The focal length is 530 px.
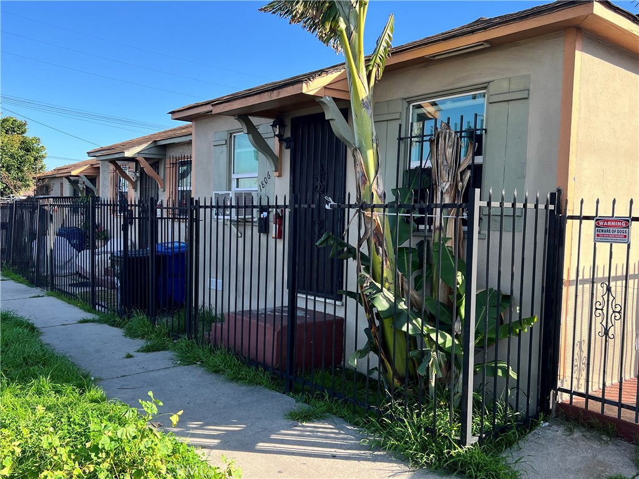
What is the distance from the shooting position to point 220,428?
4.59 metres

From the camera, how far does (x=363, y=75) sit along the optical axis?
4809 mm

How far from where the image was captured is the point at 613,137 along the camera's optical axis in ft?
16.5

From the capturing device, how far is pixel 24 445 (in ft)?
11.6

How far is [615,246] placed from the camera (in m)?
5.25

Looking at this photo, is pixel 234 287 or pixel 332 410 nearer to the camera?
pixel 332 410

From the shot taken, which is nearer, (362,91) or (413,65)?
(362,91)

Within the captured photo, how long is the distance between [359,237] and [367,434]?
5.55ft

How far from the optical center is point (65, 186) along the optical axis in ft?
65.7

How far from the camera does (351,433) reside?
452 cm

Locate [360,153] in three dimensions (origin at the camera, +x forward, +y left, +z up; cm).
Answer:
(469, -37, 77)

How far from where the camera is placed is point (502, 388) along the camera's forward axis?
4.92m

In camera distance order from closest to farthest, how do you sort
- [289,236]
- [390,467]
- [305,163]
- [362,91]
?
[390,467] → [362,91] → [289,236] → [305,163]

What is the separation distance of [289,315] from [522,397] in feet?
7.84

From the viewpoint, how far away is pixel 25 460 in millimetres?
3338

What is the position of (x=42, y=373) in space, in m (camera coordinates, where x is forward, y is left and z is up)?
(5.45, 2.86, -1.38)

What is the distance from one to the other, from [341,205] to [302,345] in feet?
6.41

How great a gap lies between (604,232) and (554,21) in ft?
5.85

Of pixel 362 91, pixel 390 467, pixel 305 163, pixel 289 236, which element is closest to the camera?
pixel 390 467

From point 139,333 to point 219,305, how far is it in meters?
1.43

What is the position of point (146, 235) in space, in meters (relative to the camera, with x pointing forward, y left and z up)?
(8.45, 2.76, 0.06)

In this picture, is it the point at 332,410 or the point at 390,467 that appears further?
the point at 332,410

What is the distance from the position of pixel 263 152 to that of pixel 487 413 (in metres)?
4.66
